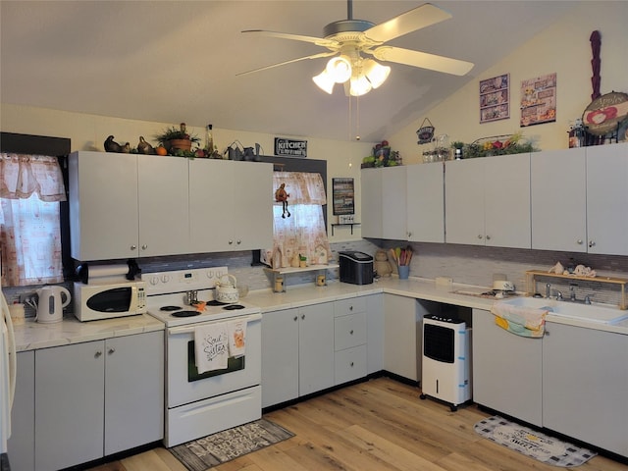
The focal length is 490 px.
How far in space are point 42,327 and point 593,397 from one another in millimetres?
3447

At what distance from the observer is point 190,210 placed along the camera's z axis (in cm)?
353

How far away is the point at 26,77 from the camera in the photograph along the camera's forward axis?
294 cm

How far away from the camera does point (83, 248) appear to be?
10.2 ft

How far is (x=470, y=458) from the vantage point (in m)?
3.05

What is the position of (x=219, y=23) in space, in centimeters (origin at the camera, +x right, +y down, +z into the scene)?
(-56, -125, 289)

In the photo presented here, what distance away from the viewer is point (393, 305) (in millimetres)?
4324

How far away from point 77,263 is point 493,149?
3277 mm

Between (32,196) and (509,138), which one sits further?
(509,138)

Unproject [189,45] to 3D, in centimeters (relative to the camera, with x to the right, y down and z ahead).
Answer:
(-77, -117, 302)

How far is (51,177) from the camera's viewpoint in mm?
3270

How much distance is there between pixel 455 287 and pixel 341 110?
1.89 meters

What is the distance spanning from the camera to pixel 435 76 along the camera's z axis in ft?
13.5

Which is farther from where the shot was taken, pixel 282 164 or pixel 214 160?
pixel 282 164

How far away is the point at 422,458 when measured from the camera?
306 centimetres

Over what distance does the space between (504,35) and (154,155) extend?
2.77 meters

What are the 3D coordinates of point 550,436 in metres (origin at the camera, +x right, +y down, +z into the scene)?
(1.59, 1.35, 3.29)

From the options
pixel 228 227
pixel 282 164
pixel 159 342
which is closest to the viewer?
pixel 159 342

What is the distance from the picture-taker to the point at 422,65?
7.95 ft

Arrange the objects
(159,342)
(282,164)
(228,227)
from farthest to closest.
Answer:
(282,164)
(228,227)
(159,342)

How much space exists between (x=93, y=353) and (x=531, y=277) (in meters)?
3.18

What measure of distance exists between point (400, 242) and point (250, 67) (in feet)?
8.17
